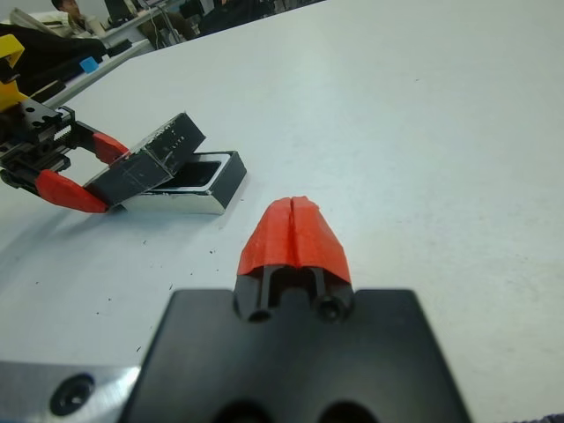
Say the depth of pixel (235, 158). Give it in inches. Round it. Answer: Approximately 8 inches.
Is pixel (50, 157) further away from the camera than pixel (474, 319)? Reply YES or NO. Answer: YES.
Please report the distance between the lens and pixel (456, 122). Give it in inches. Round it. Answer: Approximately 8 inches.
